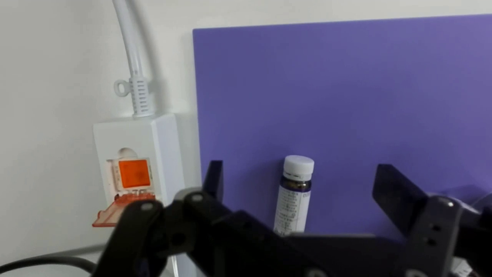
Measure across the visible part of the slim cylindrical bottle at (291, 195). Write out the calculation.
Real span ≈ 2.3 cm
Opposite edges: (278, 193), (310, 198)
Span in pixels = √((310 − 278)² + (198 − 193)²) = 32 px
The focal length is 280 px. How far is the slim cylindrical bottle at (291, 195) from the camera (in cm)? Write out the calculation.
Distance = focal length × real span / span in pixels = 280 × 2.3 / 32 = 20.1 cm
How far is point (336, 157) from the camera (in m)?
0.22
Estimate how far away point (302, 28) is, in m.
0.20
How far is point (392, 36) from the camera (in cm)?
19.8
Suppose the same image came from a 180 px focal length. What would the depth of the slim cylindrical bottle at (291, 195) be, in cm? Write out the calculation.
Distance = focal length × real span / span in pixels = 180 × 2.3 / 32 = 12.9 cm
